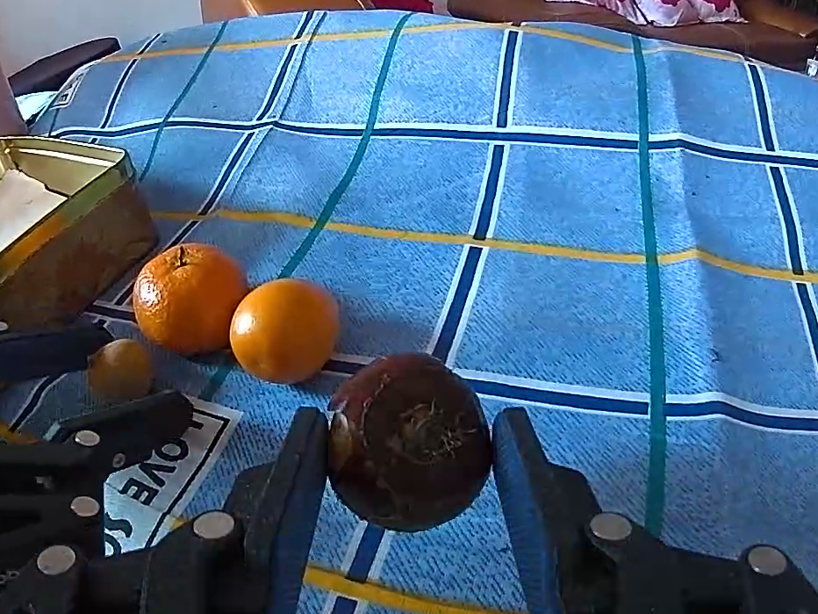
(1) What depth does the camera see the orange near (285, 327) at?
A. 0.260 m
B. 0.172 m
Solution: B
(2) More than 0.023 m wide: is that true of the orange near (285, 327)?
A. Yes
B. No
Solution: A
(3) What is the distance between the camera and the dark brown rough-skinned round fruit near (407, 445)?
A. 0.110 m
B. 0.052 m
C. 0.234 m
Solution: A
